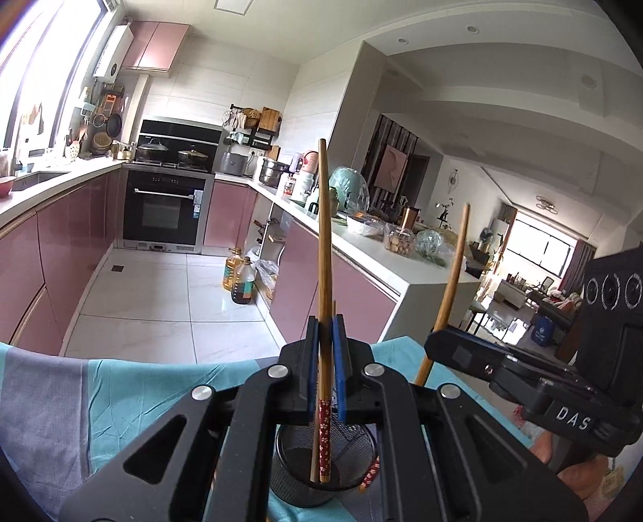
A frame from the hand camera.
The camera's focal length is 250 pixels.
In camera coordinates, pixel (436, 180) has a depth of 395cm.
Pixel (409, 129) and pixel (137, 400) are 426cm apart.
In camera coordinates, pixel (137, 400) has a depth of 19cm.
